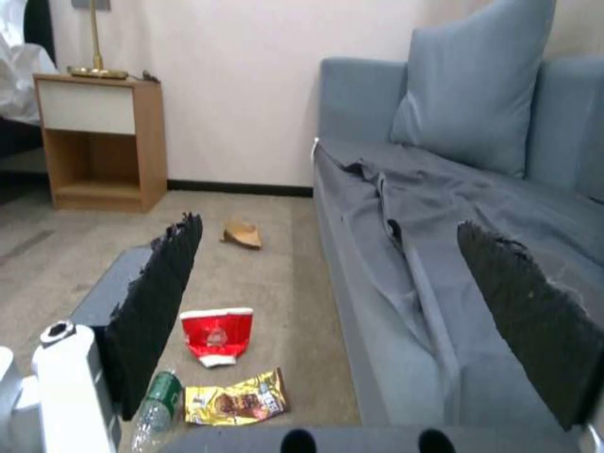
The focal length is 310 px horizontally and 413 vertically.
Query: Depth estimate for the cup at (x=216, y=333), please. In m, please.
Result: 0.74m
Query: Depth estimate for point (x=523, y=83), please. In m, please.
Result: 0.97m
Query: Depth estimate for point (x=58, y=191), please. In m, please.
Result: 1.37m
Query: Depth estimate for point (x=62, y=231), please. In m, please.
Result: 1.21m
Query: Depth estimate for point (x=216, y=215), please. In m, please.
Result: 1.47m
